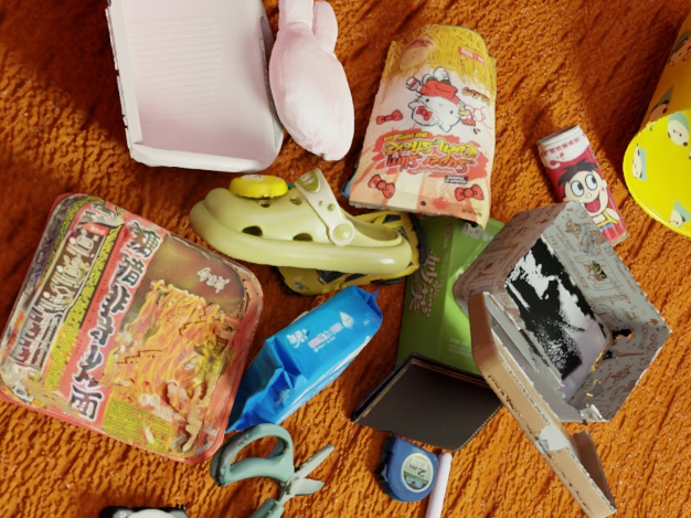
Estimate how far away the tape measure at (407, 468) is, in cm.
92.6
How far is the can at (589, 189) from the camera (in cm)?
109.4
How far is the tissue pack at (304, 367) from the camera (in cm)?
83.1
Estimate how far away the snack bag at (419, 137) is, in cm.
95.0
